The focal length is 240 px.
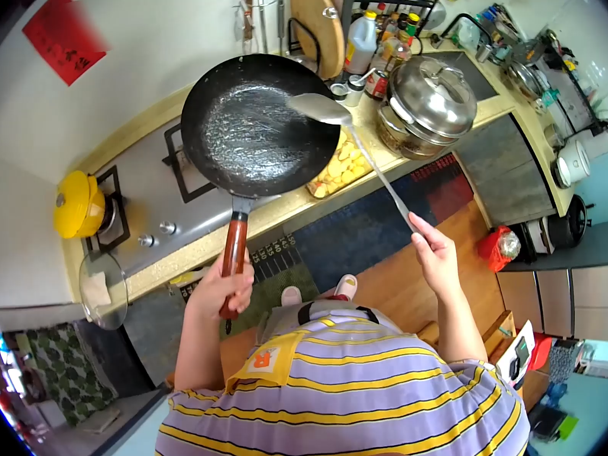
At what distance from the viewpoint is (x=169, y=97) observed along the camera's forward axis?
0.617m

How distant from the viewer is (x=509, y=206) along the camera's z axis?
1241 mm

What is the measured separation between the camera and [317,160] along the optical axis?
425 mm

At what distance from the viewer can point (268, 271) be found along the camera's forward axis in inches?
56.62

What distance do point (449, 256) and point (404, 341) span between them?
151 mm

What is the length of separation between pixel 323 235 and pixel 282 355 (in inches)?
49.72

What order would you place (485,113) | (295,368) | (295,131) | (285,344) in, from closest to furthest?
(295,368), (285,344), (295,131), (485,113)

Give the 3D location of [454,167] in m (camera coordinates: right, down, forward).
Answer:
(1.261, -0.493, 1.642)

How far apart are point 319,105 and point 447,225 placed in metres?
1.910

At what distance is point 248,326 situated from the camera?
1.384 meters

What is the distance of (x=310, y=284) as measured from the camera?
4.737 ft

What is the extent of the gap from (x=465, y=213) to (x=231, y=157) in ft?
6.598

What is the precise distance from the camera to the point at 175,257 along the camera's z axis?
621 mm

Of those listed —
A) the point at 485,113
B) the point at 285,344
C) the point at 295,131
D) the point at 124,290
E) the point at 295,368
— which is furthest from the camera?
the point at 485,113

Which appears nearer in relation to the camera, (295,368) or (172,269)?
(295,368)

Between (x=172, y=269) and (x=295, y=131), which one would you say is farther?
(x=172, y=269)

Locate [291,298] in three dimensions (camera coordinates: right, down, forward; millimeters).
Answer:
(-74, 426, 1384)

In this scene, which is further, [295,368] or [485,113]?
[485,113]

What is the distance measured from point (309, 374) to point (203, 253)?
0.497 metres

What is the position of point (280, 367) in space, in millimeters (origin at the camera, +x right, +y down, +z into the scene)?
(-30, 173, 254)

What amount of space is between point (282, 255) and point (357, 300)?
21.45 inches

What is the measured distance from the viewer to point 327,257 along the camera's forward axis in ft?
4.823

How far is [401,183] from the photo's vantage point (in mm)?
1655
